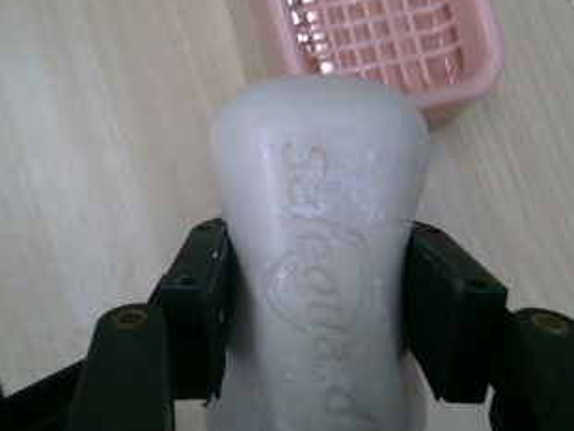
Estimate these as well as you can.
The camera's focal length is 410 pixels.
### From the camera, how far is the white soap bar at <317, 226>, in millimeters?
75

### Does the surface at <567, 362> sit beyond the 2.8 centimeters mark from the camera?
yes

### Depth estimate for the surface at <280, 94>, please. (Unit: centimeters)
8

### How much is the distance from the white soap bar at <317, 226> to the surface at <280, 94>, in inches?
1

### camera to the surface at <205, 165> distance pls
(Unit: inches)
7

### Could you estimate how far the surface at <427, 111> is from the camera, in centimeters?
16

